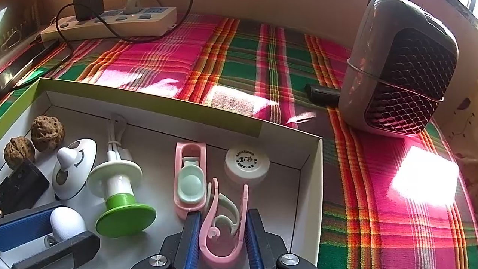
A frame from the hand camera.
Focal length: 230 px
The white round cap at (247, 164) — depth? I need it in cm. 13.5 cm
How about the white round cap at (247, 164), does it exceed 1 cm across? Yes
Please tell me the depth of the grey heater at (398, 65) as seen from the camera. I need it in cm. 12.6 cm
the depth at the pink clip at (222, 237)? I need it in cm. 11.7 cm
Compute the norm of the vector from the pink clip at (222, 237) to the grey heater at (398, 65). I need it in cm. 17.7 cm
